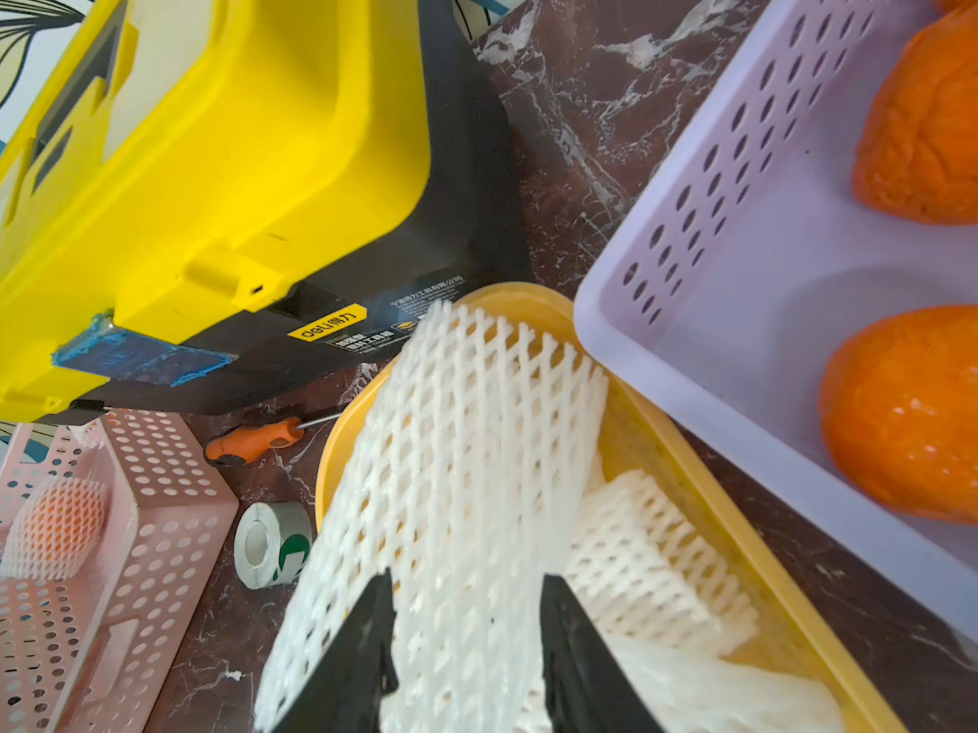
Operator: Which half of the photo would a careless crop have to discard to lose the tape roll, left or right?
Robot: left
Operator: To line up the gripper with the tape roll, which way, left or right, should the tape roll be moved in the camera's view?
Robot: right
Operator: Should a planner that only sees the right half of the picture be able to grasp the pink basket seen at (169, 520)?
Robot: no
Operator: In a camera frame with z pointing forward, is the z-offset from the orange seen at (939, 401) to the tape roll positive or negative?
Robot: positive
